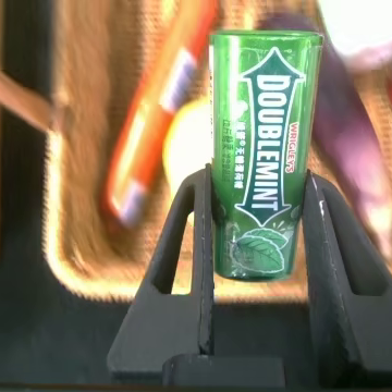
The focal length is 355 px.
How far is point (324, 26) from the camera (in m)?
0.234
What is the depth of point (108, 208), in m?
0.226
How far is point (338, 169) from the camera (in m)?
0.225
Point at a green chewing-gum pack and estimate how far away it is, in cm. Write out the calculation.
Pixel: (265, 152)
Opposite edges: (213, 155), (307, 155)
Apparent size = 307 − 213 = 94 px
Actual size ≈ 2.8 cm
Distance = focal length × actual size / apparent size = 355 × 2.8 / 94 = 10.6 cm
